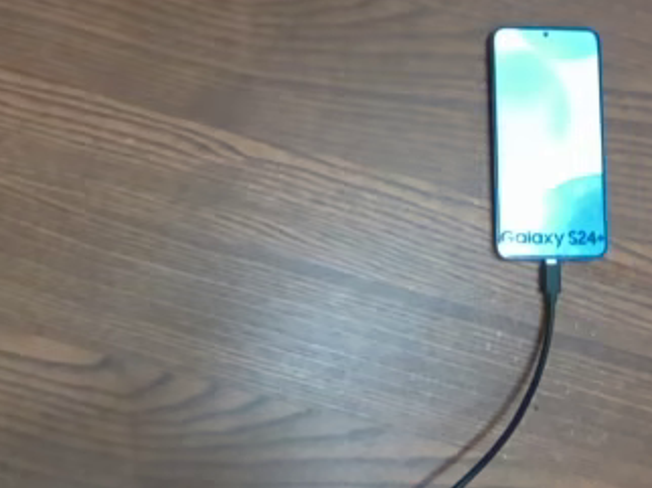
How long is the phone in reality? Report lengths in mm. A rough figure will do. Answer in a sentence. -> My estimate is 157 mm.
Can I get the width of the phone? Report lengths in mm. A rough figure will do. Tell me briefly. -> roughly 74 mm
